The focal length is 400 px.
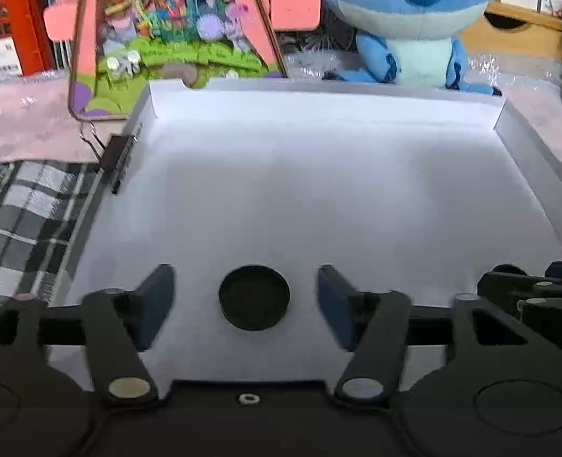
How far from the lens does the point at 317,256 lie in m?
0.211

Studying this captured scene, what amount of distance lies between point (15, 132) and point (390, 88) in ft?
0.992

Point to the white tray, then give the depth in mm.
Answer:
[357, 182], 249 mm

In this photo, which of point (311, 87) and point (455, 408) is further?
point (311, 87)

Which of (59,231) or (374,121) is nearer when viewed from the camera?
(59,231)

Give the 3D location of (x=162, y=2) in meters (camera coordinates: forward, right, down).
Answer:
(0.244, -0.084, -0.162)

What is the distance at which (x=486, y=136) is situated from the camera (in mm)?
295

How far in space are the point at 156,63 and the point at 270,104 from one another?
0.093m

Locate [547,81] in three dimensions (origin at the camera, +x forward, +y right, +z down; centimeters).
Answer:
(37.6, 32.7, -16.1)

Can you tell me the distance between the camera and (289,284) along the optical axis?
0.653 feet

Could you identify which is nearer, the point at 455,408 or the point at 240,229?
the point at 455,408

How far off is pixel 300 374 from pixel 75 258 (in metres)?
0.114

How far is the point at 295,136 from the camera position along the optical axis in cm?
27.3

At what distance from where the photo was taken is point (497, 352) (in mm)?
69

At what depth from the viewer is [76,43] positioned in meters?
0.239

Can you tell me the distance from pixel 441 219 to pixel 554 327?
0.130 m

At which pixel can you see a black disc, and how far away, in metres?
(254, 298), 0.187 metres

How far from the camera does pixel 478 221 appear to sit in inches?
9.25

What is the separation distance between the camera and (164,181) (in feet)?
0.779
